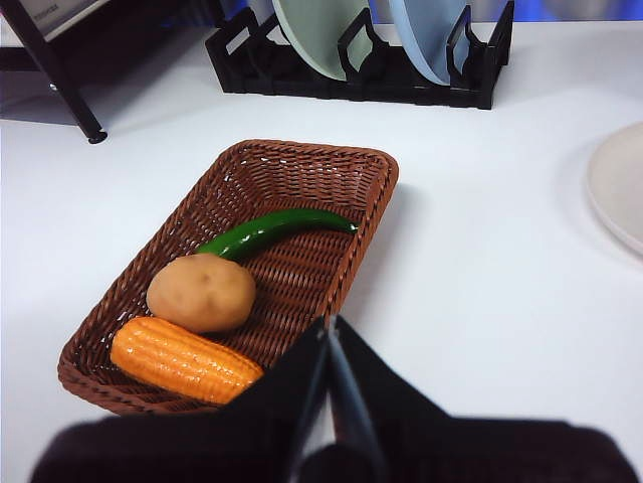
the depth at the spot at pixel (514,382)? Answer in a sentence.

Seen from the camera, the spot at pixel (514,382) lies at a depth of 32.9 centimetres.

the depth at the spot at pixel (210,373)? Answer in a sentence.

Seen from the camera, the spot at pixel (210,373) lies at a depth of 31.3 centimetres.

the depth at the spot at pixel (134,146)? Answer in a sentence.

Seen from the camera, the spot at pixel (134,146) lies at a depth of 64.8 centimetres.

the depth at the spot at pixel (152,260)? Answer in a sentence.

Seen from the camera, the spot at pixel (152,260) lies at a depth of 39.8 centimetres.

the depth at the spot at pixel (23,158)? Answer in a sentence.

Seen from the camera, the spot at pixel (23,158) lies at a depth of 68.5 centimetres.

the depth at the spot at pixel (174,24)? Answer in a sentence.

Seen from the camera, the spot at pixel (174,24) lies at a depth of 94.4 centimetres.

